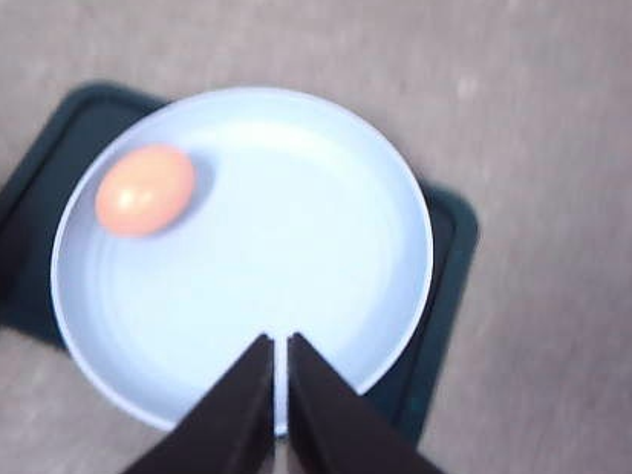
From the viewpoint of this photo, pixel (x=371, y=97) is 18 inches away.
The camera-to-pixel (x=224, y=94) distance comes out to 16 inches.
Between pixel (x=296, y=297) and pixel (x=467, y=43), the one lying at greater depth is pixel (x=467, y=43).
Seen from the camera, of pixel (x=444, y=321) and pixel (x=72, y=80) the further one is pixel (x=72, y=80).
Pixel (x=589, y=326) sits 15 inches from the camera.
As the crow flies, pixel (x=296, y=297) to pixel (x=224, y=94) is 5 inches.
